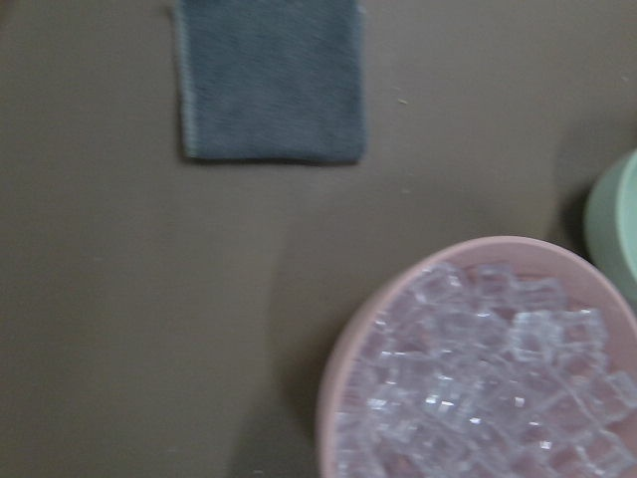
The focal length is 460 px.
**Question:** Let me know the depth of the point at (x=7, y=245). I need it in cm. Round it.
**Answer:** approx. 26 cm

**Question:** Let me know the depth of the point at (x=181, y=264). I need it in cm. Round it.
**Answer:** approx. 29 cm

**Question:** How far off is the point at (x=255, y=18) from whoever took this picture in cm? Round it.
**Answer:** approx. 31 cm

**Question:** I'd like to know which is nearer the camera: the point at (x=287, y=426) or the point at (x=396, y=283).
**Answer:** the point at (x=396, y=283)

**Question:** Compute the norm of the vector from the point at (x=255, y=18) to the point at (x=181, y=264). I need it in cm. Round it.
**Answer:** approx. 17 cm

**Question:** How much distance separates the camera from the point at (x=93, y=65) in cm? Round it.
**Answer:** approx. 29 cm

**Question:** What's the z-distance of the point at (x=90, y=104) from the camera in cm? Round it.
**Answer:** approx. 28 cm

